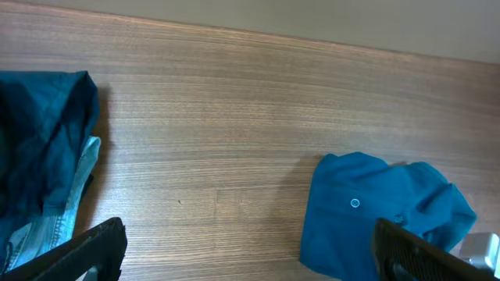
In the image, the sideways direction toward the garment near (49, 102) for the gripper is left.
In image terms, to be aligned with the gripper, the blue cloth near (365, 190) must travel to the left.
Vertical direction in the photo, the blue cloth near (365, 190) to the garment near (49, 102): up.
